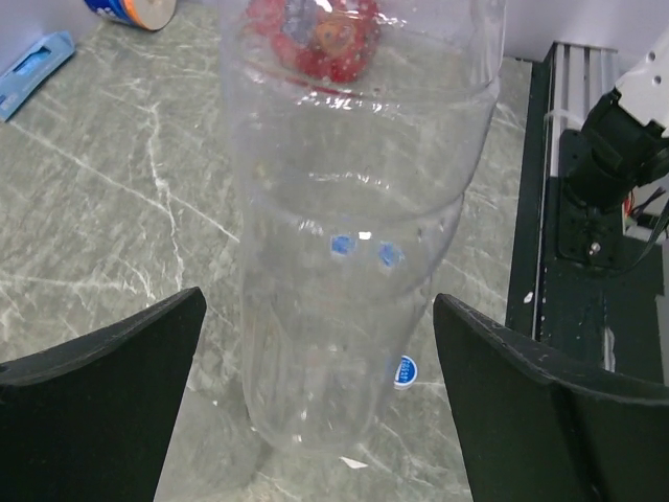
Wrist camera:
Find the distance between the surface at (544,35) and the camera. 24.6 in
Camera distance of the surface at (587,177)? 17.7 in
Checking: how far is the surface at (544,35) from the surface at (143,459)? 29.5 in
